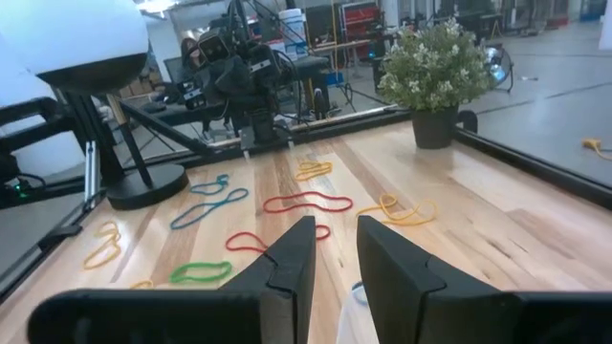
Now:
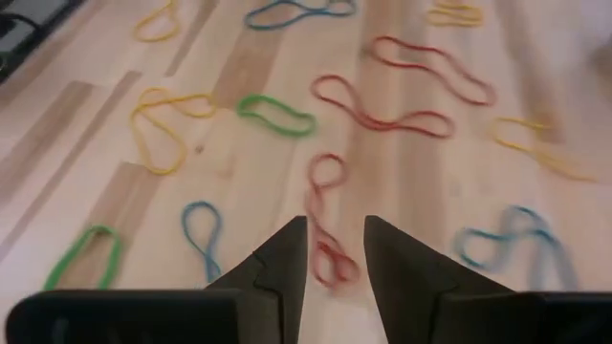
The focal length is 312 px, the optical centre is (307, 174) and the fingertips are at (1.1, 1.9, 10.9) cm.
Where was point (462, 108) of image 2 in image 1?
[333, 216]
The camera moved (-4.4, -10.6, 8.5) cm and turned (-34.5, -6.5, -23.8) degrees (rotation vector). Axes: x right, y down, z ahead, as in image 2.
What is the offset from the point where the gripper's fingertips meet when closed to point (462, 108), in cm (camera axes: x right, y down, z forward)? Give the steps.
Same point in image 1: (333, 216)
Lens distortion: small
Without the rotation = (333, 216) rotated by (34.5, 6.5, 23.8) degrees = (395, 38)
Parallax in y = 38 - 108 = -70 px
Pixels from centre = 38 - 174 = -136 px
Depth = (focal length * move down - pixels from centre * move ahead) / parallax = (312 * (-10.6) - (-136) * 8.5) / (-70) = (-3307.2 - (-1156)) / (-70) = -2151.2 / (-70) = 30.7 cm
Right of the camera: about 15.4 cm
Down from the camera: about -6.6 cm
From the fingertips = (right, down, depth) - fingertips = (15.4, -6.6, 30.7) - (1.1, 1.9, 10.9) = (14.3, -8.5, 19.8) cm
Between the fingers? no
